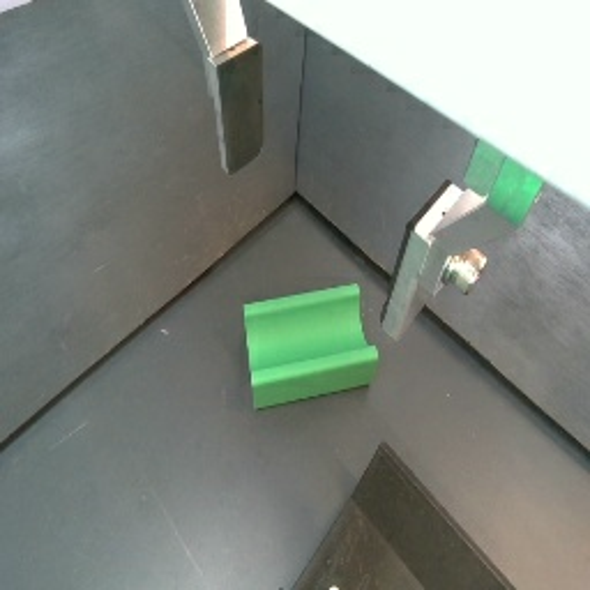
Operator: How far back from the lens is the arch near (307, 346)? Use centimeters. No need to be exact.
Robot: About 30 cm
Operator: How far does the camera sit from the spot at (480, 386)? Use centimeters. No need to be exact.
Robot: About 31 cm
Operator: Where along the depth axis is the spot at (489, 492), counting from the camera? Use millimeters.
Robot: About 270 mm
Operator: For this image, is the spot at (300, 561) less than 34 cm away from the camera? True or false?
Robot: True
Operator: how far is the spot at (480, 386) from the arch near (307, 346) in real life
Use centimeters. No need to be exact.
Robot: About 15 cm
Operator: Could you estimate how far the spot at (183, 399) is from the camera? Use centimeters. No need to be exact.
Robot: About 30 cm
